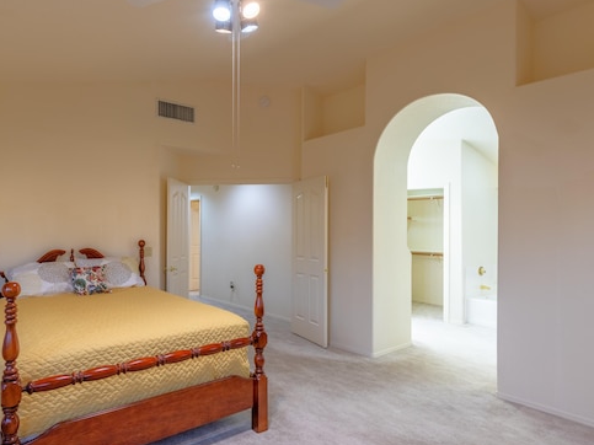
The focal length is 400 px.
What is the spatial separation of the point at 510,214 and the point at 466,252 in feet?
9.12

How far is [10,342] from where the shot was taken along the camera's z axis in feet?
6.23

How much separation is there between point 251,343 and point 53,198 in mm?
2767

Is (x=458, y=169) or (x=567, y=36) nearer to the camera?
(x=567, y=36)

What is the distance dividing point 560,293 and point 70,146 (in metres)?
4.70

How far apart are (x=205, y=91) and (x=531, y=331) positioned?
4.41 m

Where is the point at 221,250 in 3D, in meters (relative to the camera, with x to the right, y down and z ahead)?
(-1.32, 0.49, 7.12)

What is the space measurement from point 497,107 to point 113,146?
12.7ft

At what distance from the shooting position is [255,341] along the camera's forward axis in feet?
9.11

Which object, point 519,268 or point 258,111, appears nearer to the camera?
point 519,268

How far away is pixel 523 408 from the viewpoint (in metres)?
3.03

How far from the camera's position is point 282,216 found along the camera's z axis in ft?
19.8

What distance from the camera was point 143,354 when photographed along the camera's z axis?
92.2 inches

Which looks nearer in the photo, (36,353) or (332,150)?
(36,353)

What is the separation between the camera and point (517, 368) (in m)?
3.14

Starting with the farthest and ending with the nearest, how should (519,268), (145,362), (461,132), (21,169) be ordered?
(461,132) > (21,169) > (519,268) > (145,362)

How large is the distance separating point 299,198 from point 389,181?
1.24m

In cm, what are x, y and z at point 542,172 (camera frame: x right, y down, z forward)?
(189, -38, 302)

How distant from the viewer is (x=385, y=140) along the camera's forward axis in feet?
13.9

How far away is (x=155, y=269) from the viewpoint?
15.6ft

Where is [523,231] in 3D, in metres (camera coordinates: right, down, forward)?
(1.80, 0.07, 3.12)

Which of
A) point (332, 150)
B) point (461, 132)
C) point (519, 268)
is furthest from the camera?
point (461, 132)

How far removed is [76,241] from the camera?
4.27 m
